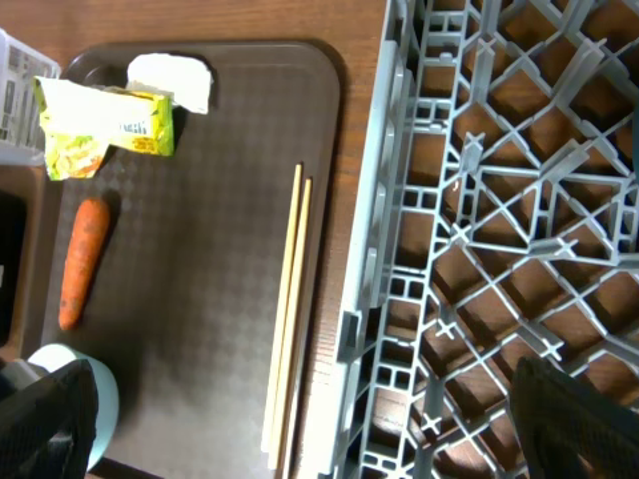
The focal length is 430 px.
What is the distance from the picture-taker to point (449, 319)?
310 mm

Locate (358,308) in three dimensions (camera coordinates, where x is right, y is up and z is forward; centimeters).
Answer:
(2.3, -4.0, 25.4)

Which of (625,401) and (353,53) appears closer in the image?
(625,401)

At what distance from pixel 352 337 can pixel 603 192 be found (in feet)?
0.65

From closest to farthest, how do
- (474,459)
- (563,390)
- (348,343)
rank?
(563,390), (348,343), (474,459)

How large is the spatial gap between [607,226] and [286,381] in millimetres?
259

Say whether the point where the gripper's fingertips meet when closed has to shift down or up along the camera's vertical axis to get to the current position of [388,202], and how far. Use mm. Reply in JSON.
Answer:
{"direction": "up", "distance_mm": 59}

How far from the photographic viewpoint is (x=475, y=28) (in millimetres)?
322

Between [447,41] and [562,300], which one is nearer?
[562,300]

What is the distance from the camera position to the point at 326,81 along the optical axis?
358 millimetres

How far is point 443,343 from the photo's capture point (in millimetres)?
322

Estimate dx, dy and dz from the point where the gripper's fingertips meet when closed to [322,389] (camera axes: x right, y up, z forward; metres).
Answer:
(0.005, -0.086, 0.253)

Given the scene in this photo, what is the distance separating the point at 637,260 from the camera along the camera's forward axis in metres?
0.27

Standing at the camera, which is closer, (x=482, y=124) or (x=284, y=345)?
(x=482, y=124)

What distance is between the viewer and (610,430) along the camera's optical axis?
0.07 metres

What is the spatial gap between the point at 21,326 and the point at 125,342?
137 millimetres

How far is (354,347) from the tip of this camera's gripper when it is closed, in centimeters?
16.7

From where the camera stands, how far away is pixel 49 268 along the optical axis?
43.6 cm

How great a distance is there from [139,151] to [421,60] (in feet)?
0.85

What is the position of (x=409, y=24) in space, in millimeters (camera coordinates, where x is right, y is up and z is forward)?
(58, 140, 281)

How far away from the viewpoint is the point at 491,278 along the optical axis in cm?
30.8

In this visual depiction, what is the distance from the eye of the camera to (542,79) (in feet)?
0.99

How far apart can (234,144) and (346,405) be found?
0.24m

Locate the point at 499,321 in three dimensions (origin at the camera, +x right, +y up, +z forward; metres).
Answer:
(0.129, -0.059, 0.313)

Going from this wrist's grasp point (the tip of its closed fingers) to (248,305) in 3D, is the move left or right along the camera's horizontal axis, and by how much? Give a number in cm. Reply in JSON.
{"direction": "left", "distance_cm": 5.9}

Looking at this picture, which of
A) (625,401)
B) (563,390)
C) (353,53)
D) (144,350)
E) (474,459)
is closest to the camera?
(563,390)

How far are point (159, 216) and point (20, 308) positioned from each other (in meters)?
0.20
